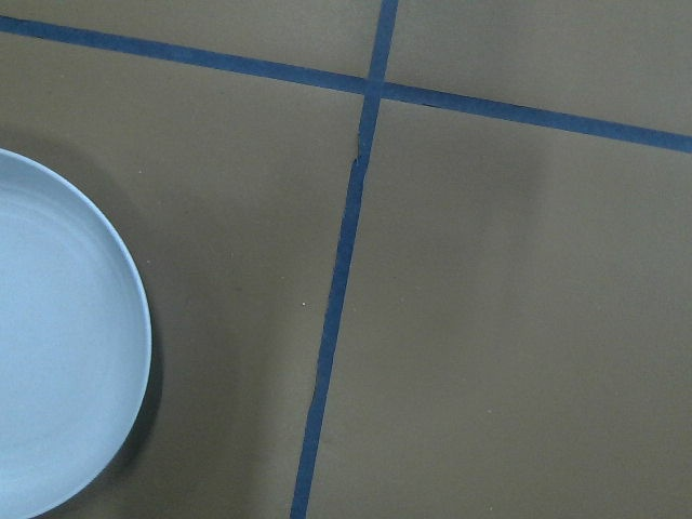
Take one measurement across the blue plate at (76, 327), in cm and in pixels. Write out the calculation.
Physical size: about 18.1 cm
Edge pixels: (75, 188), (75, 493)
Apparent size = 493 - 188 = 305 px
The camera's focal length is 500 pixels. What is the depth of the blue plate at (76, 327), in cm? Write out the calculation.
Depth = focal length * physical size / apparent size = 500 * 18.1 / 305 = 29.7 cm
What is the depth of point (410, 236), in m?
0.32
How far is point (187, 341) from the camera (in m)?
0.32
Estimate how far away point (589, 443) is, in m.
0.32
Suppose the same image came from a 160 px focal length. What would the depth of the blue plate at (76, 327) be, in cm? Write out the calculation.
Depth = focal length * physical size / apparent size = 160 * 18.1 / 305 = 9.5 cm
